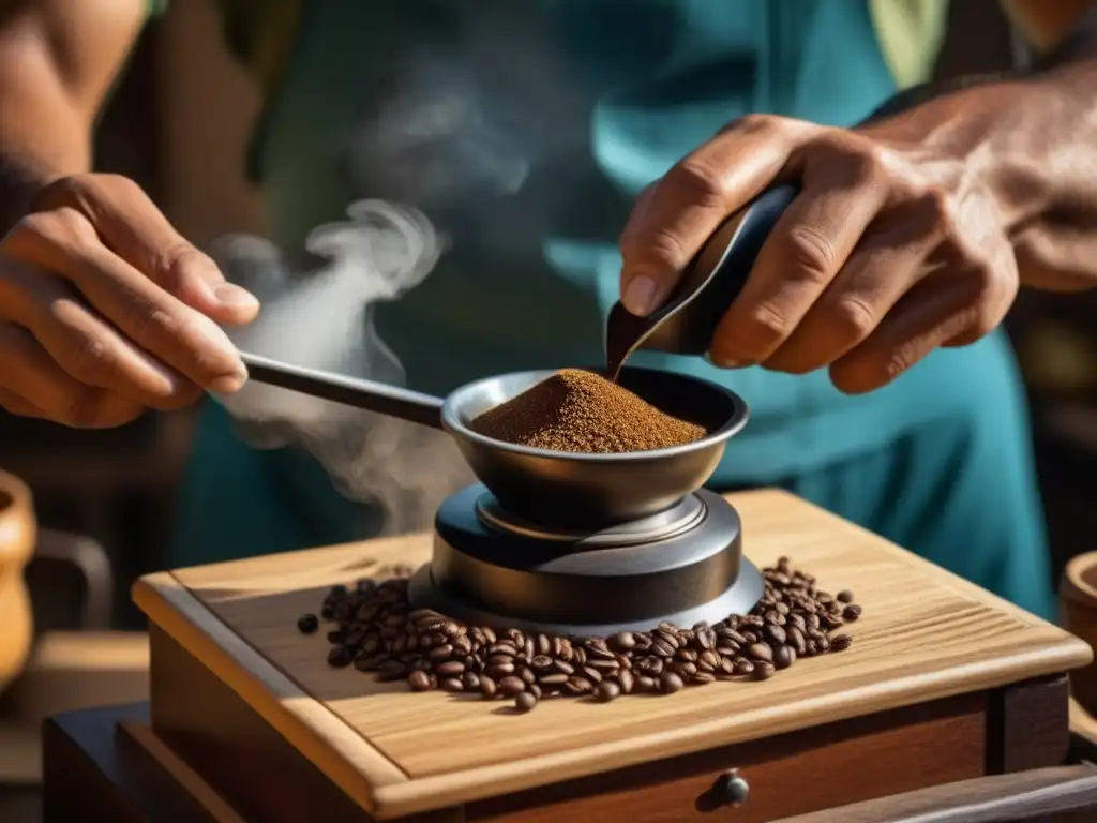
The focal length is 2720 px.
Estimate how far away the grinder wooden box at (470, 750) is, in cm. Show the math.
Edges: (168, 744), (1060, 629)
Real span: about 29.8 cm
Apparent span = sqrt((1060 - 168)^2 + (744 - 629)^2) = 899 px
Distance from the camera = focal length * real span / apparent span = 2720 * 29.8 / 899 = 90.2 cm
